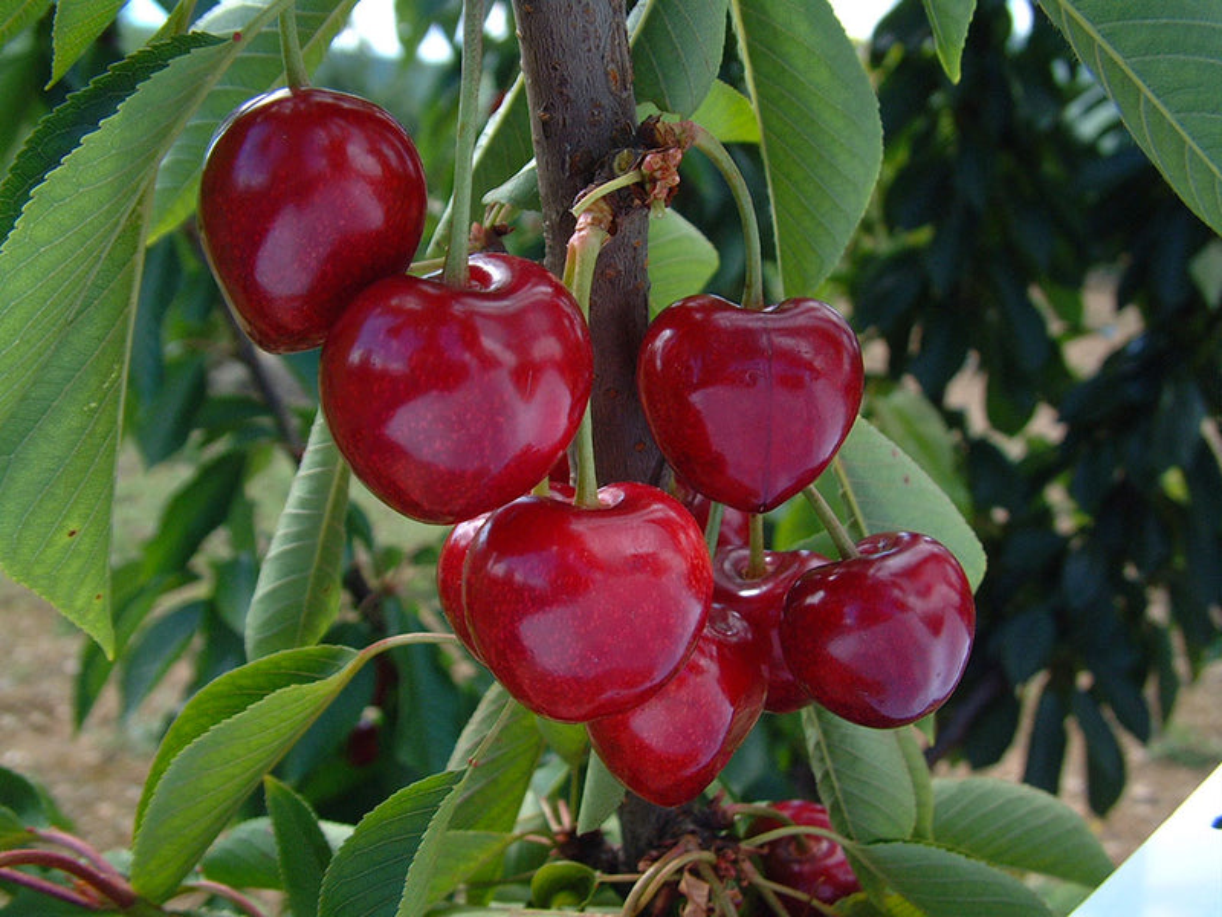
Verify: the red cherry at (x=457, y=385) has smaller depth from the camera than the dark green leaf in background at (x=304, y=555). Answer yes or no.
Yes
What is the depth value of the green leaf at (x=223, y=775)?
21.1 centimeters
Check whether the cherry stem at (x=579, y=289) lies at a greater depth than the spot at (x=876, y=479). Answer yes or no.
No
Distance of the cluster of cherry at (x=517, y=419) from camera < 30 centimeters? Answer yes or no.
Yes
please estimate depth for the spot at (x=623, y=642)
17.3 centimeters
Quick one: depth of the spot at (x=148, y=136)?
17.2 centimeters
